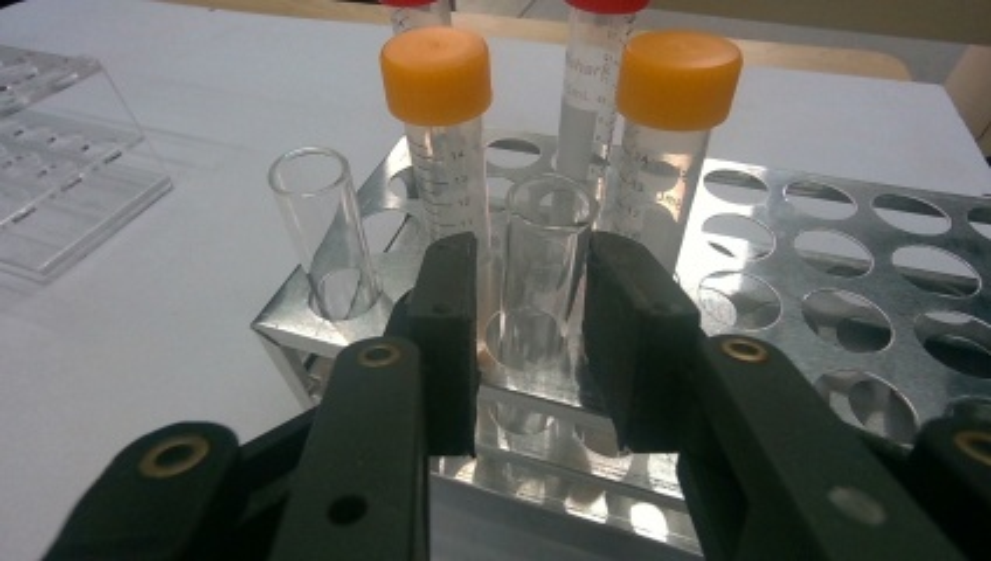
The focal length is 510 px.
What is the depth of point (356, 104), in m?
0.345
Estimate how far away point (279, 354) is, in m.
0.128
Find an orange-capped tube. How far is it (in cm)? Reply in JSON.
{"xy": [678, 66], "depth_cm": 8.4}
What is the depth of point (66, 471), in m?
0.173
